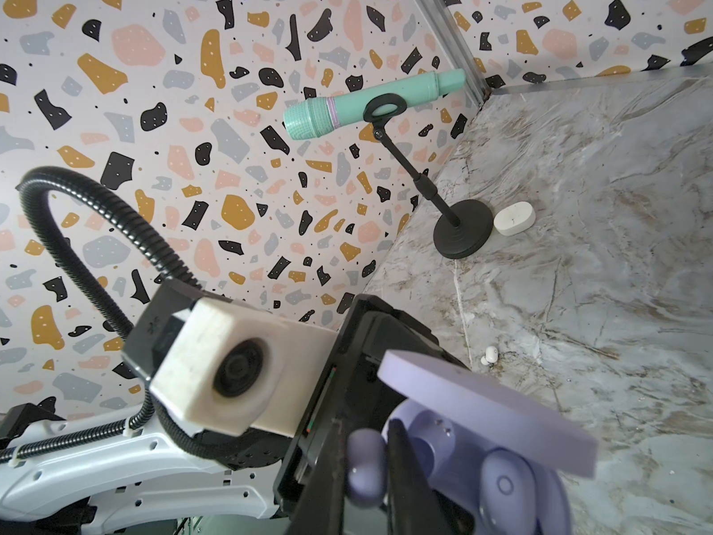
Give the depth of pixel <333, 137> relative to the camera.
0.620 metres
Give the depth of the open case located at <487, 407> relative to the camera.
0.070 metres
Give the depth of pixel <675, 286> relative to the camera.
0.314 metres
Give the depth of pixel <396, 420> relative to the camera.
0.090 metres
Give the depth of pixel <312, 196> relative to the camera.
0.642 metres
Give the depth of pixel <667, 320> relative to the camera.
0.307 metres
